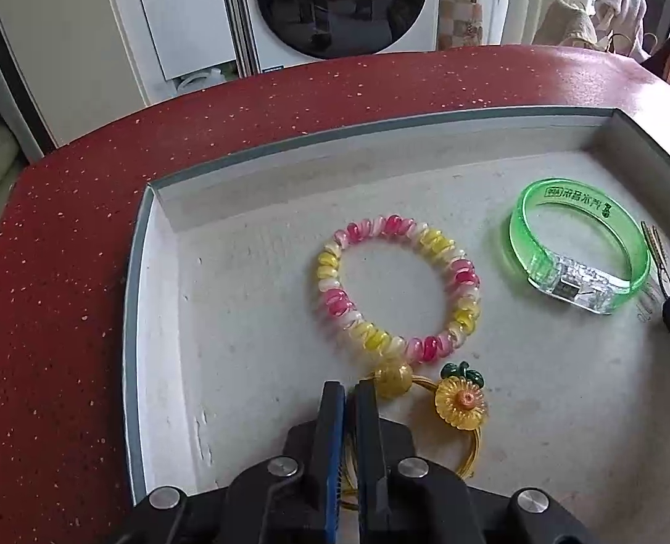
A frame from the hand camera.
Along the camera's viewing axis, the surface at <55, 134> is 66.9 centimeters out.
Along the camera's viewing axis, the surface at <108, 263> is 18.4 centimeters out.
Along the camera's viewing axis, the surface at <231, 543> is 5.3 centimeters out.
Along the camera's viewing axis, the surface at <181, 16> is 81.1 centimeters out.
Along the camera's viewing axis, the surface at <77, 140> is 28.0 centimeters out.
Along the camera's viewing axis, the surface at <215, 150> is 23.2 centimeters out.
